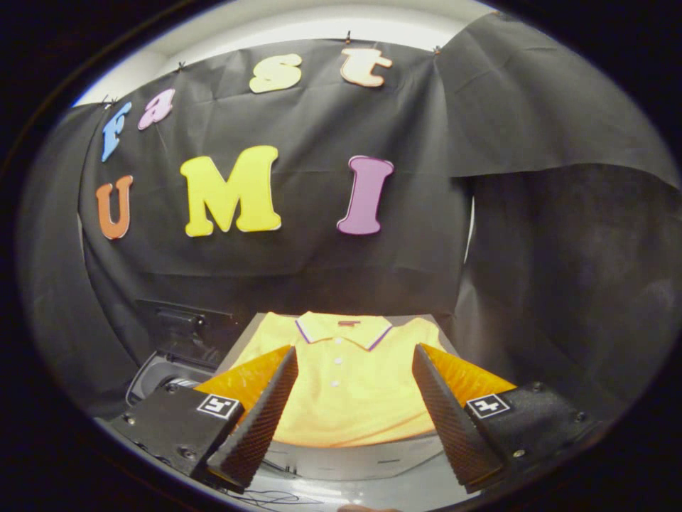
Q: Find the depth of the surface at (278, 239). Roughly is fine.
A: About 71 cm from the camera.
